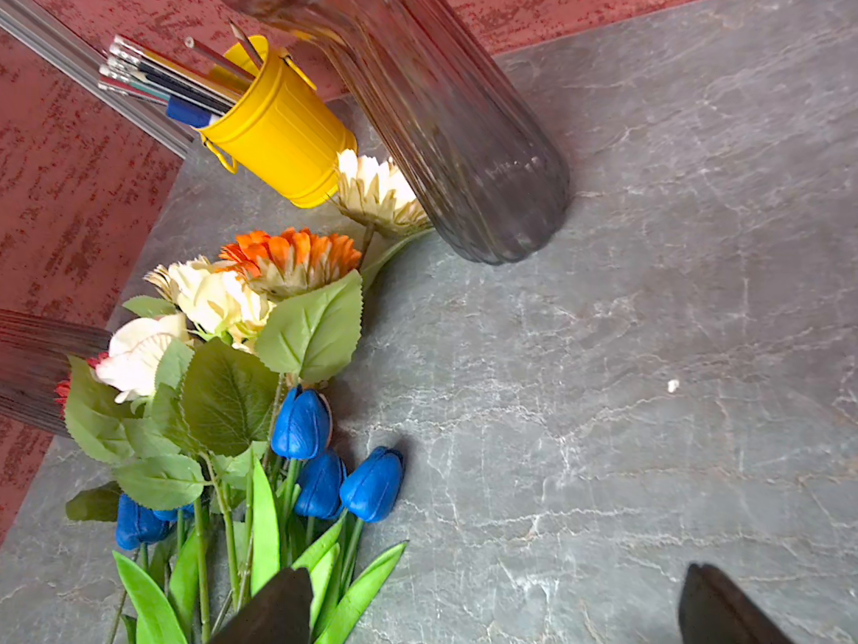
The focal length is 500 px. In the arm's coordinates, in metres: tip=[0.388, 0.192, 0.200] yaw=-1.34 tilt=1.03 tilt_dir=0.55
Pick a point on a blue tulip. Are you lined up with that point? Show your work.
Blue tulip: pixel (372, 486)
Where the gripper would land if it went straight down: (669, 602)
Gap right in the picture ≈ -0.165 m
Gap up in the picture ≈ 0.057 m
Picture right, in the arm's axes = (cos(yaw), sin(yaw)) = (cos(-1.34), sin(-1.34)) = (0.229, -0.973)
Picture up, in the arm's axes = (-sin(yaw), cos(yaw)) = (0.973, 0.229)
Move = gap right · picture right + gap up · picture up = -0.165 · (0.229, -0.973) + 0.057 · (0.973, 0.229) = (0.018, 0.174) m
Target = tip + move = (0.388, 0.192) + (0.018, 0.174) = (0.406, 0.366) m
Distance to move = √(0.018² + 0.174²) = 0.175 m
Lined up (within 0.02 m)? 0.175 ≥ 0.02, so no
